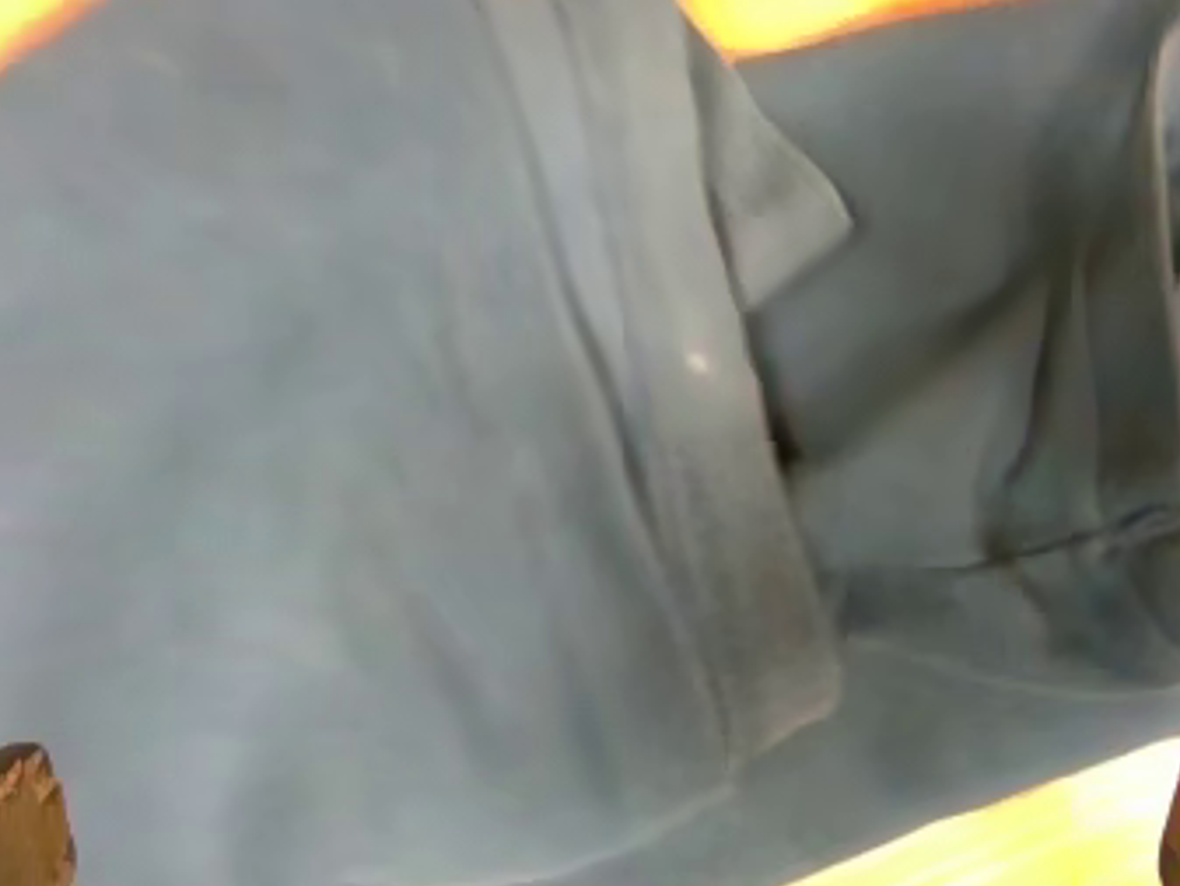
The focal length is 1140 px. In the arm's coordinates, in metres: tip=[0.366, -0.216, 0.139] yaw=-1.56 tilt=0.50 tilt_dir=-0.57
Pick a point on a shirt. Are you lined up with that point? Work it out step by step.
Shirt: at (383, 509)
Going straight down, the gripper lands at: (411, 532)
Offset right in the picture ≈ -0.006 m
Offset up in the picture ≈ 0.005 m
Picture right, in the arm's axes = (cos(yaw), sin(yaw)) = (cos(-1.56), sin(-1.56)) = (0.011, -1.000)
Picture up, in the arm's axes = (-sin(yaw), cos(yaw)) = (1.000, 0.011)
Move = offset right × picture right + offset up × picture up = -0.006 × (0.011, -1.000) + 0.005 × (1.000, 0.011) = (0.005, 0.006) m
Target = tip + move = (0.366, -0.216) + (0.005, 0.006) = (0.371, -0.210) m
Length of the move = √(0.005² + 0.006²) = 0.008 m
Lined up (within 0.02 m)? 0.008 < 0.02, so yes
